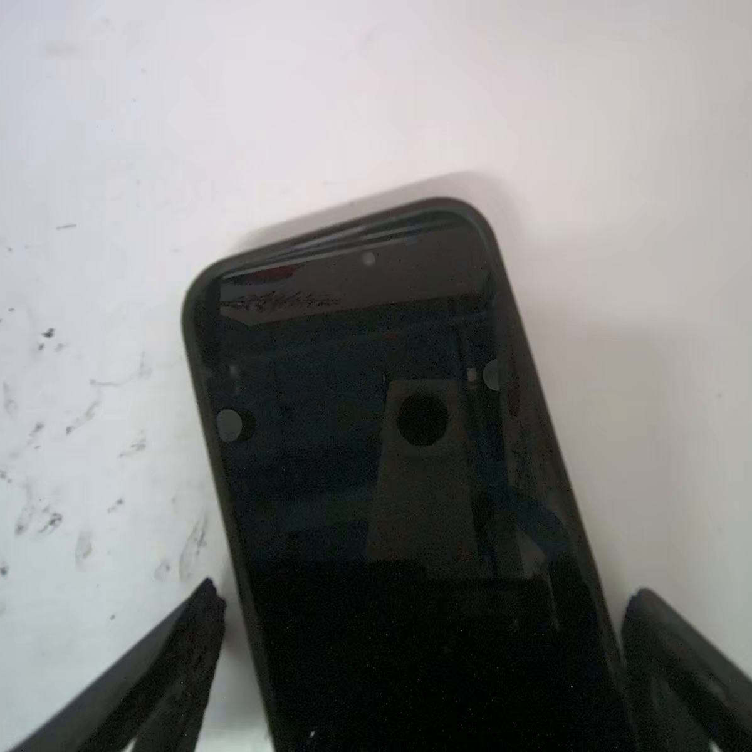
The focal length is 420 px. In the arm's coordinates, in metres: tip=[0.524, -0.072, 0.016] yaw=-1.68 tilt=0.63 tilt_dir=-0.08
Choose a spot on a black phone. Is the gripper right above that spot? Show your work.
Black phone: pixel (424, 609)
Where the gripper would land: (420, 610)
Offset right in the image ≈ 0.001 m
Offset up in the image ≈ 0.002 m
Image right, in the arm's axes = (cos(yaw), sin(yaw)) = (cos(-1.68), sin(-1.68)) = (-0.109, -0.994)
Image up, in the arm's axes = (-sin(yaw), cos(yaw)) = (0.994, -0.109)
Move = offset right · image right + offset up · image up = 0.001 · (-0.109, -0.994) + 0.002 · (0.994, -0.109) = (0.002, -0.001) m
New position = tip + move = (0.524, -0.072) + (0.002, -0.001) = (0.526, -0.073) m
Length of the move = √(0.002² + (-0.001)²) = 0.002 m
Lined up (within 0.02 m)? 0.002 < 0.02, so yes
